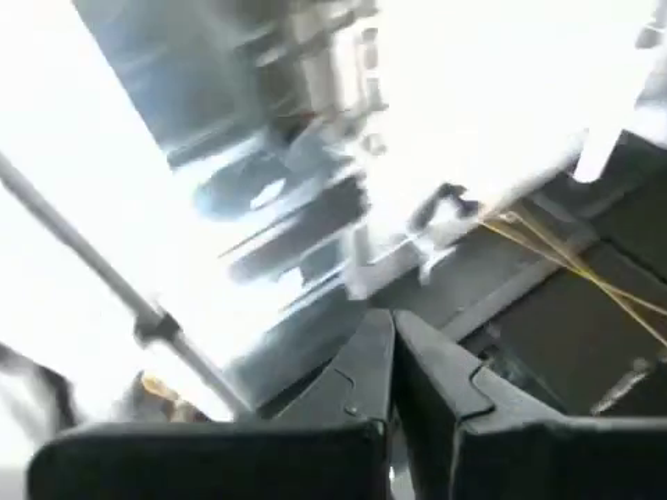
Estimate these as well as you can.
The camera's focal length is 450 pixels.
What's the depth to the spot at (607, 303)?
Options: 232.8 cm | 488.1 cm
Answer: 232.8 cm
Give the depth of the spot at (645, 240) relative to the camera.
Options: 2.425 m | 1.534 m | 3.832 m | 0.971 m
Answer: 2.425 m
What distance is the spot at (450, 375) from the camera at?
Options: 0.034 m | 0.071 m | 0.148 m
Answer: 0.071 m
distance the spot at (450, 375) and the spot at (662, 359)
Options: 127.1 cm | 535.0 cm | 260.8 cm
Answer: 260.8 cm
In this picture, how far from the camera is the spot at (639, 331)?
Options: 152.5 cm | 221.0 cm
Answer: 221.0 cm
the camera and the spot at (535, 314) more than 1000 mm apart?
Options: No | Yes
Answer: Yes
